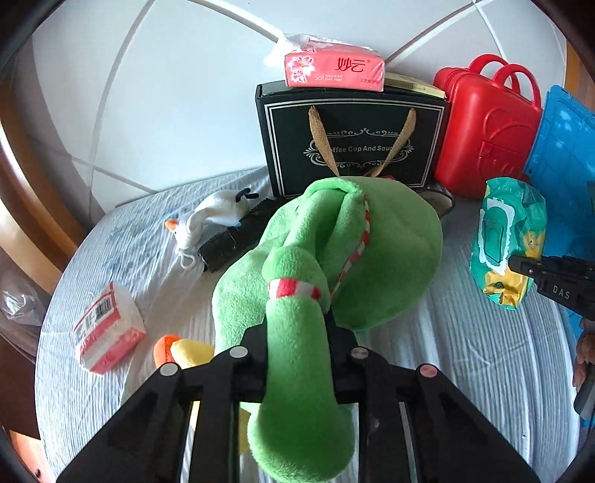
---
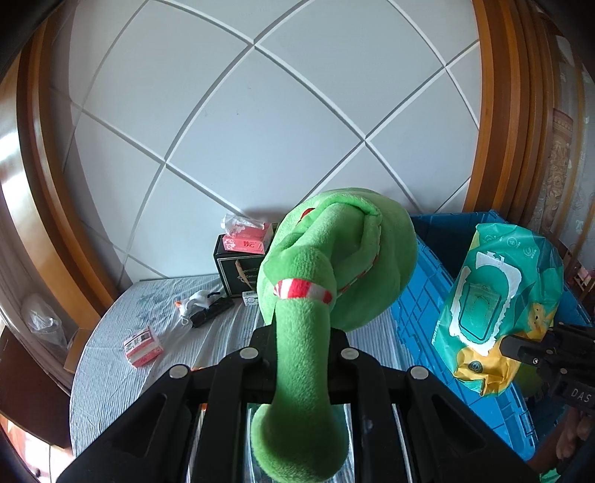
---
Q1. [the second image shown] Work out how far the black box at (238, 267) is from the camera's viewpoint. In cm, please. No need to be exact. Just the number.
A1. 64

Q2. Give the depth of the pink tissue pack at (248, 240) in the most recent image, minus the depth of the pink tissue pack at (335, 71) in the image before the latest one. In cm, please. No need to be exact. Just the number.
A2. 39

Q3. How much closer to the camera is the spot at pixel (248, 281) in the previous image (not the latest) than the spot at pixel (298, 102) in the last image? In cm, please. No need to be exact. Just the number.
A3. 40

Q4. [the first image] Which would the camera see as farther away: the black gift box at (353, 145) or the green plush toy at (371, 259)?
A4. black gift box

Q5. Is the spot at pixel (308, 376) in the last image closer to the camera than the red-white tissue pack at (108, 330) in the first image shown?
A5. yep

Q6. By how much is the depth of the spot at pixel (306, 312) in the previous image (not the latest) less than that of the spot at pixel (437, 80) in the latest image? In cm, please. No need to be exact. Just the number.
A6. 39

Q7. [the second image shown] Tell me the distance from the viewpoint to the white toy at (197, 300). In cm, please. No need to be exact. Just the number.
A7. 66

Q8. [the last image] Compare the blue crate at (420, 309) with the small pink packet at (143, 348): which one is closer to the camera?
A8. blue crate

